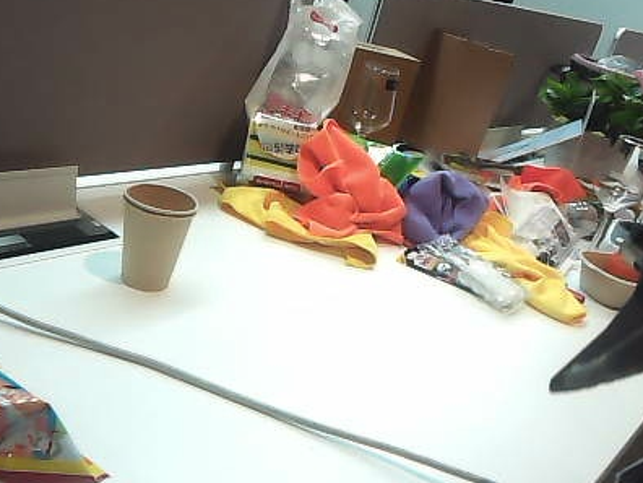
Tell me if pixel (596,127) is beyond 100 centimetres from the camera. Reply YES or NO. YES
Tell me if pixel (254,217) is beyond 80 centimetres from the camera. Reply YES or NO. YES
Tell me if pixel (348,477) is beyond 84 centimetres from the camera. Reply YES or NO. NO
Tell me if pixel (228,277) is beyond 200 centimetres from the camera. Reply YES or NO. NO
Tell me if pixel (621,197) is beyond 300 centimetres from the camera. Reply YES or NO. NO
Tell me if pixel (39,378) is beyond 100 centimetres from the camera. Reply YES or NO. NO
